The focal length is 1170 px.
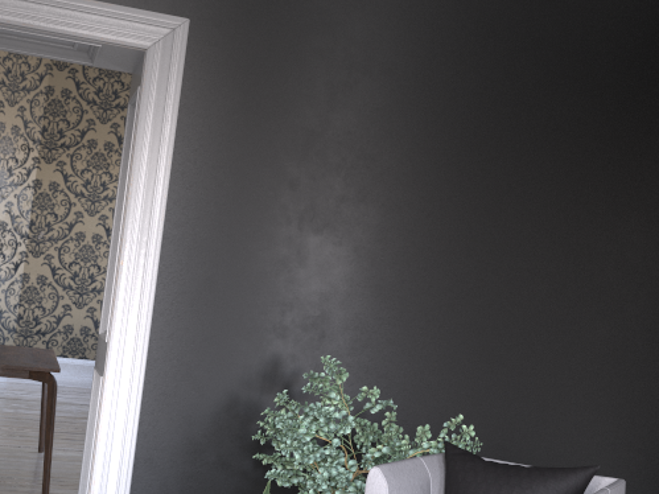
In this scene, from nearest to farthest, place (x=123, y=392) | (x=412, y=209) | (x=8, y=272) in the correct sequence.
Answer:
(x=123, y=392) → (x=412, y=209) → (x=8, y=272)

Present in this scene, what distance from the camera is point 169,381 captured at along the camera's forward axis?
210 inches

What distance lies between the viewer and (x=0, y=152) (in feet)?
44.9

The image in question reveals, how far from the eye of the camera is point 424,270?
18.5 ft

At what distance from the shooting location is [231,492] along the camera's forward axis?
541cm

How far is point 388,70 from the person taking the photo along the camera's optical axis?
18.4ft

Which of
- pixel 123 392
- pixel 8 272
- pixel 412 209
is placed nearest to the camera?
pixel 123 392

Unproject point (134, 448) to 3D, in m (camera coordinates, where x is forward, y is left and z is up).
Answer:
(5.28, 0.86, -0.89)

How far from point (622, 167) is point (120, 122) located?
9312 millimetres

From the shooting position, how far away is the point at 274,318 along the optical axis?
5.46 meters

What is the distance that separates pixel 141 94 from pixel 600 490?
271 cm

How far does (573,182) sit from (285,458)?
81.1 inches

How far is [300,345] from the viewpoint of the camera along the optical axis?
216 inches

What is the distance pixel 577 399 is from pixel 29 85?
9.68 m

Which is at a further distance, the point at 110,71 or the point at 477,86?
the point at 110,71

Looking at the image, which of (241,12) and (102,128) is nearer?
(241,12)

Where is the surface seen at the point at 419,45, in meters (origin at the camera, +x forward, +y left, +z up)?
(5.66, -0.43, 0.97)

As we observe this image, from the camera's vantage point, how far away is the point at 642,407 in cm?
593

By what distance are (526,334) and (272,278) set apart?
1310 mm

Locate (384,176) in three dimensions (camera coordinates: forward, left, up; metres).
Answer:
(5.61, -0.27, 0.34)

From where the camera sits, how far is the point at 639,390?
5.93m

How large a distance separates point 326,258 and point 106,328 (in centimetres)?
118
